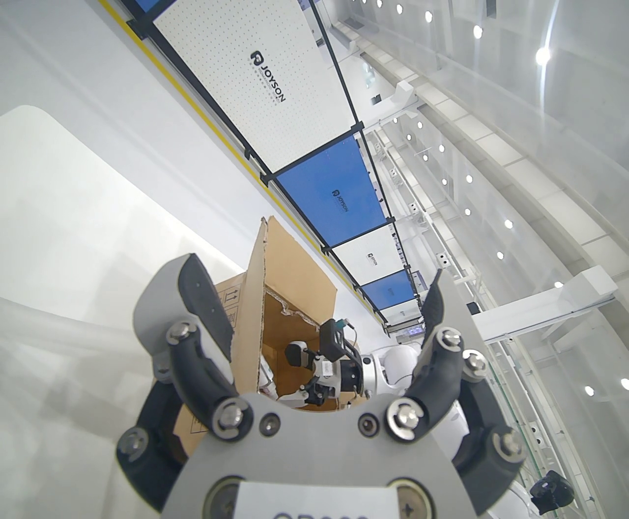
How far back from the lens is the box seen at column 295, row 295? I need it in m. 0.46 metres
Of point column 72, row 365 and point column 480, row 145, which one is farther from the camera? point column 480, row 145
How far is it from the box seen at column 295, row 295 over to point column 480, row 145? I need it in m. 8.79 metres
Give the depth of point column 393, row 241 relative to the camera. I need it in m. 3.52 metres
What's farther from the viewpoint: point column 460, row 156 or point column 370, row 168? point column 460, row 156
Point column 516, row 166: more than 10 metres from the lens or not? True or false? false
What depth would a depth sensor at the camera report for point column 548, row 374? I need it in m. 6.59 metres
